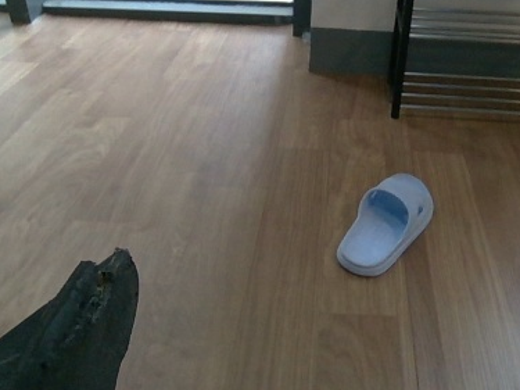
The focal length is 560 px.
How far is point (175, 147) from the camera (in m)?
1.07
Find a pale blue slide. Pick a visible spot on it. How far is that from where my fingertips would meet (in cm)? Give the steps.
Where the fingertips would meet: at (355, 270), depth: about 10.2 cm
Pale blue slide: at (395, 211), depth: about 86.5 cm
Ahead = object depth - fingertip depth = 86.5 - 10.2 = 76.3 cm
Right of the fingertips: about 13.0 cm
Down from the fingertips: about 6.9 cm
Straight-line distance = sqrt(ahead^2 + right^2 + down^2) = sqrt(76.3^2 + 13.0^2 + 6.9^2) = 77.7 cm
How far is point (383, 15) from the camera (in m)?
1.28
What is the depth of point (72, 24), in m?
1.65
